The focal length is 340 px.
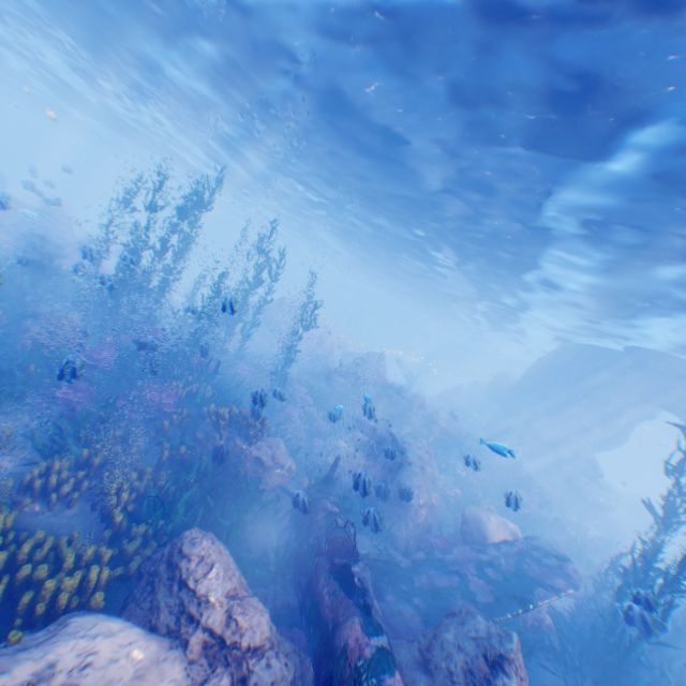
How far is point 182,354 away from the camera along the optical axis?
1330cm

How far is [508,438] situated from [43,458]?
30329mm

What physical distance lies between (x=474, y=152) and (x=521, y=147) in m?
1.69

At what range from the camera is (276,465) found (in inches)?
421

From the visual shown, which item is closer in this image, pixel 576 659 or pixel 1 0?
pixel 576 659

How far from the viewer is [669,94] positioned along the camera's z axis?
23.0ft

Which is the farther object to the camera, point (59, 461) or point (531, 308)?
point (531, 308)

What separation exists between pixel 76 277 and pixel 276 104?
597 inches

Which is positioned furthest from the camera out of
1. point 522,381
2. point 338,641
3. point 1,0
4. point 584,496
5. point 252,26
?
point 522,381

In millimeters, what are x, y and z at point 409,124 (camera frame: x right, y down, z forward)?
(2330, -7587, 11930)

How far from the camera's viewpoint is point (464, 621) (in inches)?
227

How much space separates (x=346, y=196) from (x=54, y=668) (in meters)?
22.5

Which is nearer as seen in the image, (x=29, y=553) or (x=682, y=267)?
(x=29, y=553)

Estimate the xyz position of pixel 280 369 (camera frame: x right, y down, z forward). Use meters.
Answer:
(-2.91, 1.22, 15.94)

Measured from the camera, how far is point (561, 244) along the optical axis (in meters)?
14.9

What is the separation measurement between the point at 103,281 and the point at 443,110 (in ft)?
37.0

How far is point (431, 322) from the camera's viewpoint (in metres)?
66.2

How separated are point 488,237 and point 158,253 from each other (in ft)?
50.8

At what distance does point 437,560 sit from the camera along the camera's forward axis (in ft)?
29.6

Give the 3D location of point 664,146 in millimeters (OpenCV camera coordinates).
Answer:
(7641, -4682, 8164)

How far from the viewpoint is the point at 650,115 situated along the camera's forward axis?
25.0 feet

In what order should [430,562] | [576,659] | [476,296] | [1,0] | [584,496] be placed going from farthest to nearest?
[476,296]
[584,496]
[1,0]
[576,659]
[430,562]

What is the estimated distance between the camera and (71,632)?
428 cm
